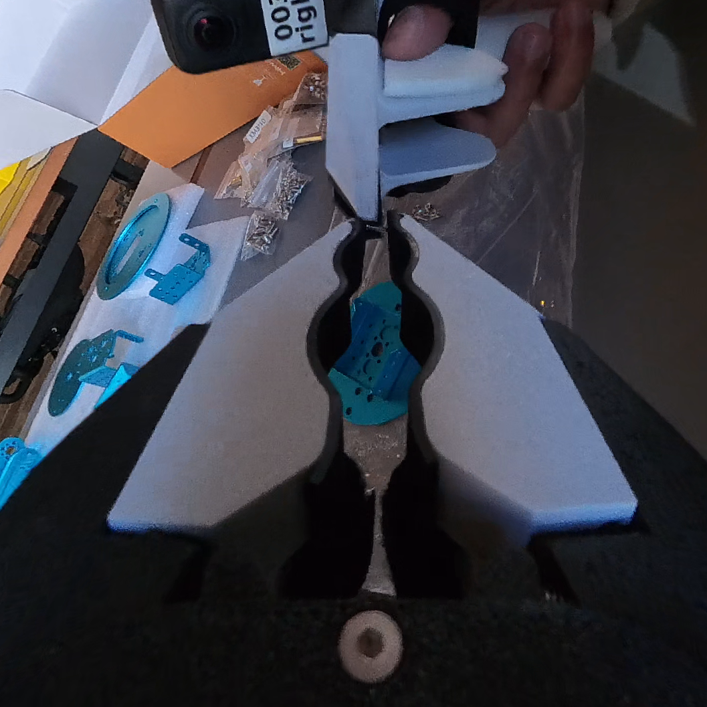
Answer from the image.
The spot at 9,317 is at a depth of 121.1 cm.
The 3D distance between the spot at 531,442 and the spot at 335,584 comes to 20.4 cm.
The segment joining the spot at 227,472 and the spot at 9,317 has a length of 135.2 cm.
